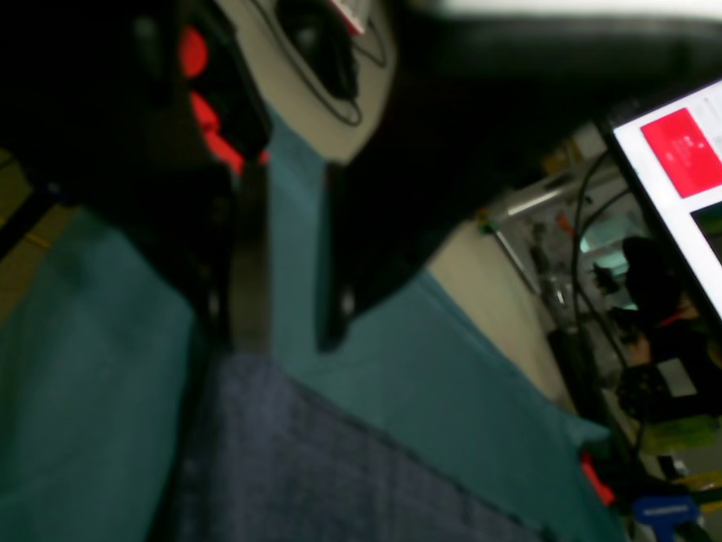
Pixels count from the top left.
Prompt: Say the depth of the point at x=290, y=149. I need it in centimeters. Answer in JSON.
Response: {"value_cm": 30.3}

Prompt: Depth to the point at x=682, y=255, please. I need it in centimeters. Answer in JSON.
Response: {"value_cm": 66.7}

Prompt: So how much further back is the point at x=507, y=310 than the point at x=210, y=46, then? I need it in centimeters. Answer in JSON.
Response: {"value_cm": 48.5}

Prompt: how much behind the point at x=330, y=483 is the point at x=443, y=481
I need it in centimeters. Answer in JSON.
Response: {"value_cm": 8.8}

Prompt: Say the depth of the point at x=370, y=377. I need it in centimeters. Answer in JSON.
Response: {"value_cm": 27.2}

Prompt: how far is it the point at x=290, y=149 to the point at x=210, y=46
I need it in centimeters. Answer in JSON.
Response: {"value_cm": 11.2}

